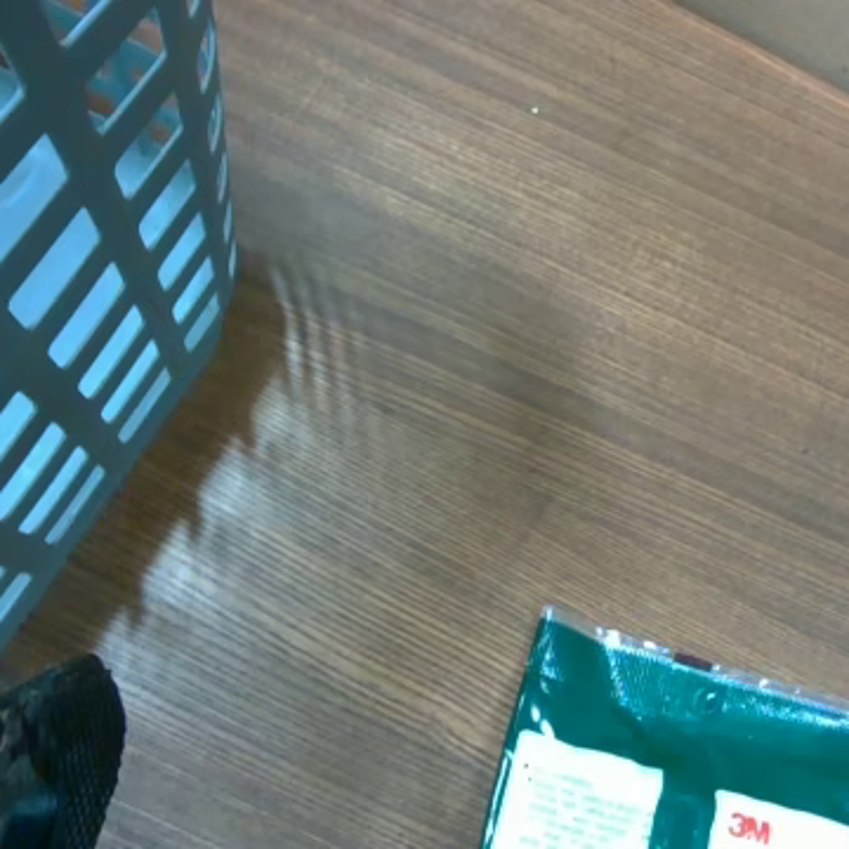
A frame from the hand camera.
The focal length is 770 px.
Is the pointing axis of your fingers within 4.4 centimeters of the grey plastic lattice basket at pixel (3, 248)? Answer yes or no.
no
Determine the axial distance between the fingertips and the grey plastic lattice basket at pixel (3, 248). In cm, please. Number only.
7.3
